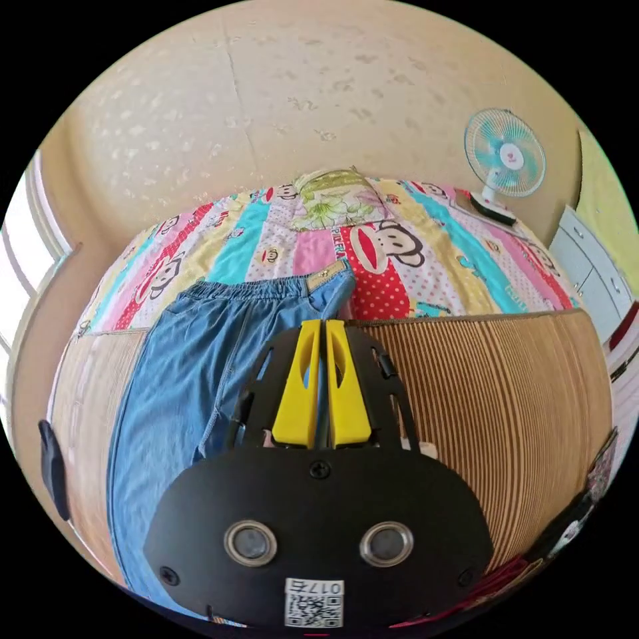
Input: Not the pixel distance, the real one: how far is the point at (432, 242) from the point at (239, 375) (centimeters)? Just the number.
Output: 51.0
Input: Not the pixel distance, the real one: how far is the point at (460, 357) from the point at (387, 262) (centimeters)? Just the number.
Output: 23.5
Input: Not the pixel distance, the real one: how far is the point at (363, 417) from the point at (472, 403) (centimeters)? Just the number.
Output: 25.5
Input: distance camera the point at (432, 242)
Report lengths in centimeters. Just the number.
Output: 39.2
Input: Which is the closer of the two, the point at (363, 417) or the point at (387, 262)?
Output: point at (363, 417)
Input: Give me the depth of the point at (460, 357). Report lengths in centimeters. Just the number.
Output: 23.5
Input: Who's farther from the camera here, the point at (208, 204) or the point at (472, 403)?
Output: point at (208, 204)
